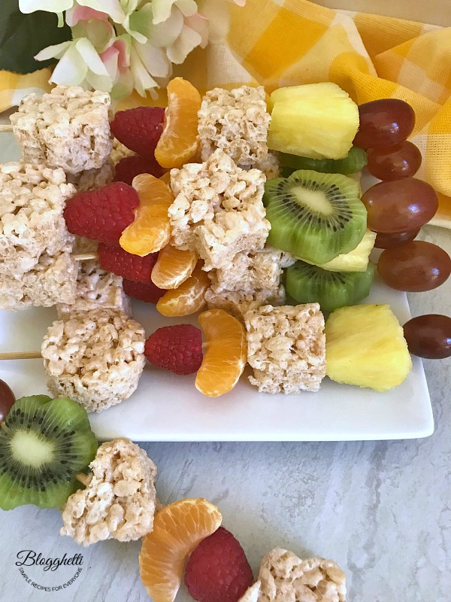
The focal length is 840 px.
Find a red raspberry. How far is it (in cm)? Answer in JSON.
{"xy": [102, 212], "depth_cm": 31.1}
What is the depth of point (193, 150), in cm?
33.1
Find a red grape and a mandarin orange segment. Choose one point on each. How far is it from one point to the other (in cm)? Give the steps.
Red grape: at (400, 205), depth ≈ 33.2 cm
Mandarin orange segment: at (179, 125), depth ≈ 33.1 cm
Offset in the image plane ≈ 9.2 cm
Depth offset = 33.2 - 33.1 = 0.1 cm
Total distance = √(offset in the image plane² + depth offset²) = √(9.2² + 0.1²) = 9.2 cm
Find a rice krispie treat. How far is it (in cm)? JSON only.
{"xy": [218, 209], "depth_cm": 31.4}
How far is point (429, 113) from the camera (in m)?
0.38
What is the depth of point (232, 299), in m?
0.34
